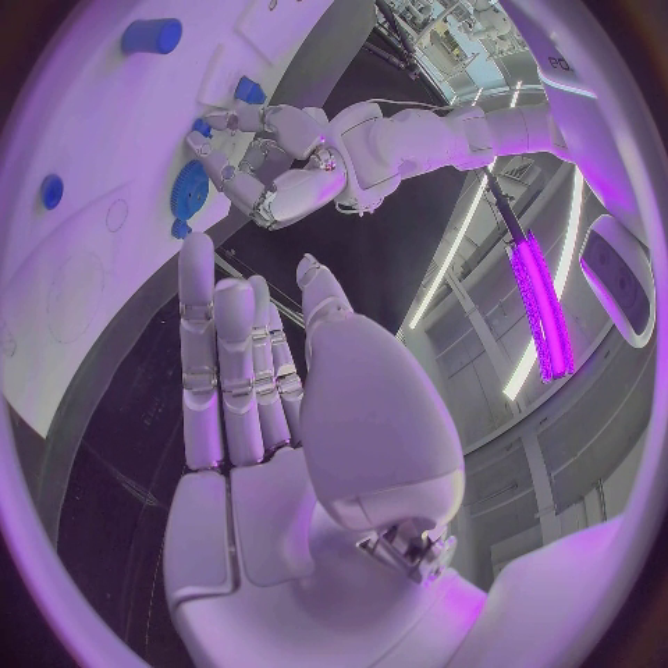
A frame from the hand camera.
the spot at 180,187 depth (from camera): 14cm
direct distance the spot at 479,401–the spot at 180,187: 285cm
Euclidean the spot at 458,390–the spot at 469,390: 17cm
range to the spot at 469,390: 204cm
